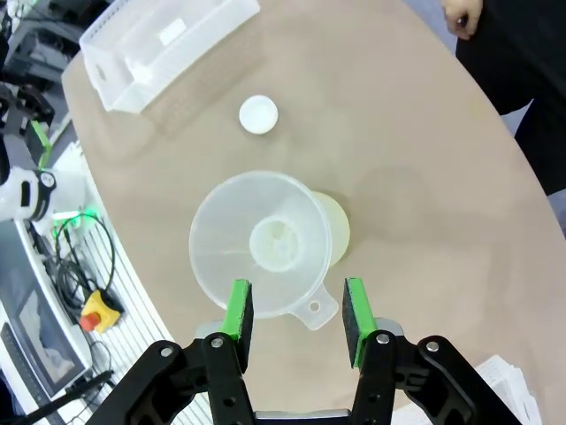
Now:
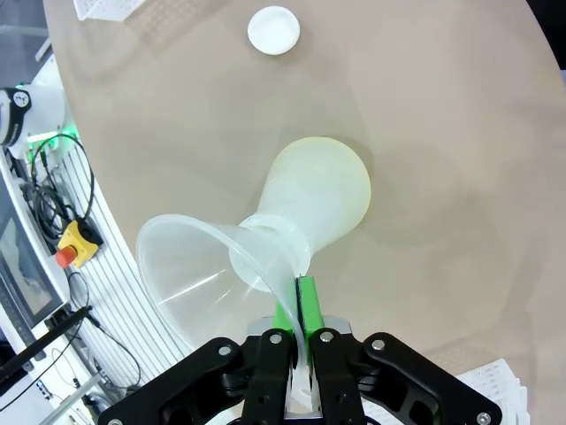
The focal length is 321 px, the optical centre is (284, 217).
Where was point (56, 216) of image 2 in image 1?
[78, 288]
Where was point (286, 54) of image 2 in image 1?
[269, 132]
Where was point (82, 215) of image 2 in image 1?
[104, 287]
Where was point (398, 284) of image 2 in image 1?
[383, 302]
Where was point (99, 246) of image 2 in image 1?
[120, 314]
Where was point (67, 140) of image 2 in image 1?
[88, 219]
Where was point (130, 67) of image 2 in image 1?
[148, 151]
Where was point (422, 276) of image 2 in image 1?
[402, 292]
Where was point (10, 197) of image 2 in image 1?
[33, 271]
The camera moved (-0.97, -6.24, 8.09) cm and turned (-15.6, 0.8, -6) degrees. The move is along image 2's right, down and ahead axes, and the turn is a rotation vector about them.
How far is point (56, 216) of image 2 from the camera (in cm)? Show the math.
In image 1: (78, 288)
Lens distortion: too large to triangulate
Estimated depth ≈ 62.5 cm
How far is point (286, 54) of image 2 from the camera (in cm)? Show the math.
In image 1: (269, 132)
Lens distortion: too large to triangulate
Estimated depth ≈ 30.4 cm
